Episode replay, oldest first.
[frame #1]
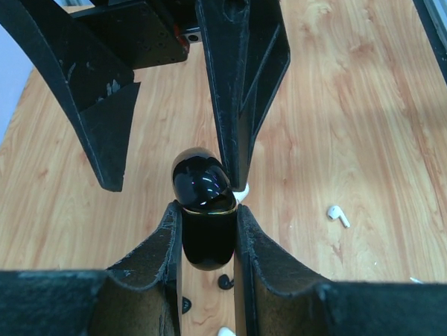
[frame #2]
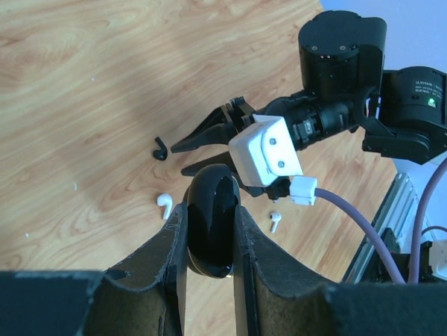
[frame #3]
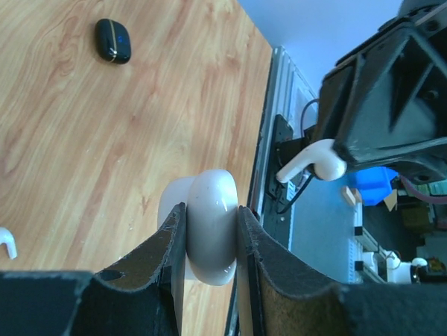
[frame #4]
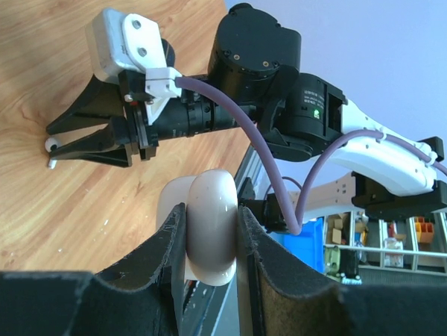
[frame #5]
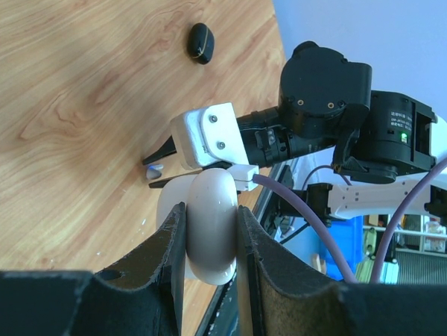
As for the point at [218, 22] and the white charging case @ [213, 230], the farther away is the point at [218, 22].
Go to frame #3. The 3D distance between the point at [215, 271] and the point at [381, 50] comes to 0.14 meters.
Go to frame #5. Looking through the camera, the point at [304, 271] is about 0.08 meters away.
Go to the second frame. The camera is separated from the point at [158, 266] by 0.08 meters.
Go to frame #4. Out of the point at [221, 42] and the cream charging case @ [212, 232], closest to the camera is the cream charging case @ [212, 232].
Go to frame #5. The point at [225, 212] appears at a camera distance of 0.14 meters.
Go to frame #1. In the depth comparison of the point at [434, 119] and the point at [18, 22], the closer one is the point at [18, 22].
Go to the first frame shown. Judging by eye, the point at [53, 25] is 0.14 meters from the camera.
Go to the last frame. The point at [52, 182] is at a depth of 0.29 meters.
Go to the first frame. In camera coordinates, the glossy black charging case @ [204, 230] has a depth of 0.12 meters.
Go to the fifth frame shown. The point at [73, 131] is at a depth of 0.30 meters.
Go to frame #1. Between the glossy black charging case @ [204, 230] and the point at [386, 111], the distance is 0.46 meters.
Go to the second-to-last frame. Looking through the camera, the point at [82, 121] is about 0.31 meters away.
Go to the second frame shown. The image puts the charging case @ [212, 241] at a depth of 0.14 meters.
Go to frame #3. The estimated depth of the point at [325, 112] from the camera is 0.17 meters.
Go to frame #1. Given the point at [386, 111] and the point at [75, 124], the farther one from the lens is the point at [386, 111].
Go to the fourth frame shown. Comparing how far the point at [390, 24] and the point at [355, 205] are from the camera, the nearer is the point at [355, 205].
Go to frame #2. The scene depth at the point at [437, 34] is 0.68 meters.
